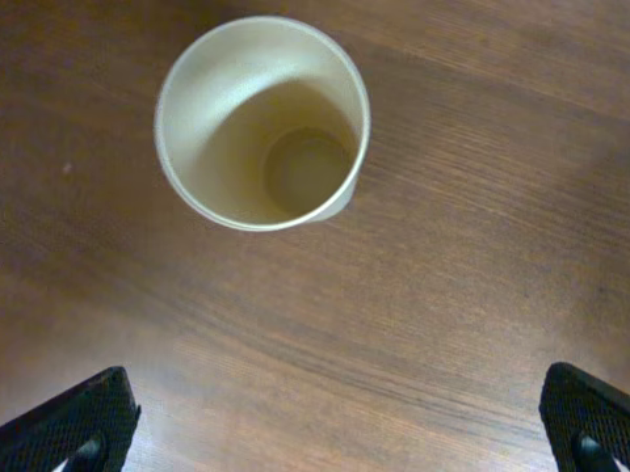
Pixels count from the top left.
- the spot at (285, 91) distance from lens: 10 in.
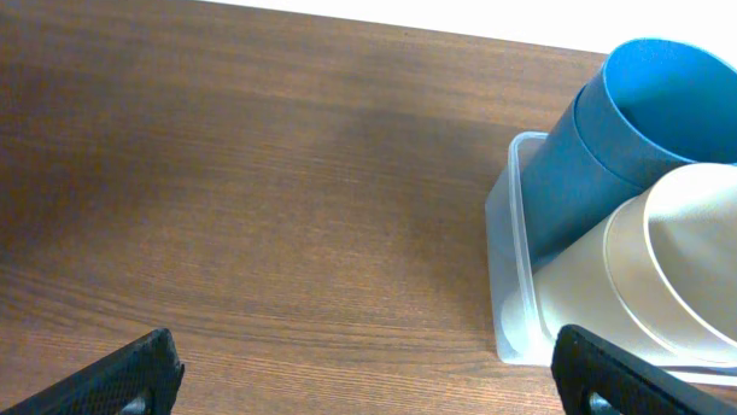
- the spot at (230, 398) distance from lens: 12 in.
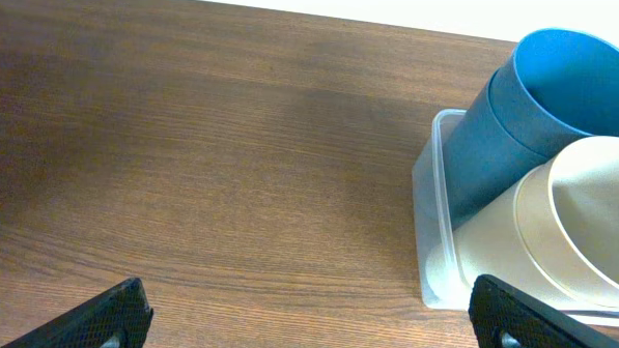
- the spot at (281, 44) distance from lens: 19 in.
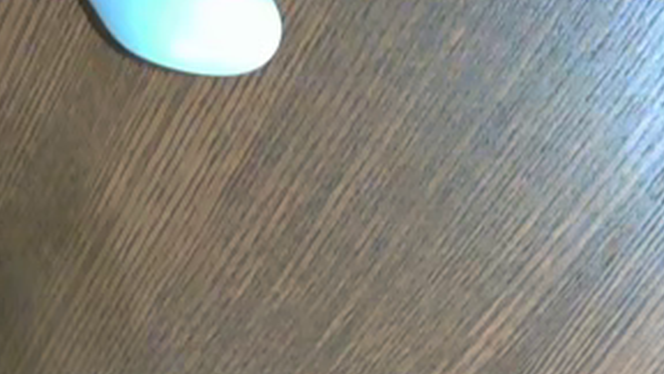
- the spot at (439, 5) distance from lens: 8 in.
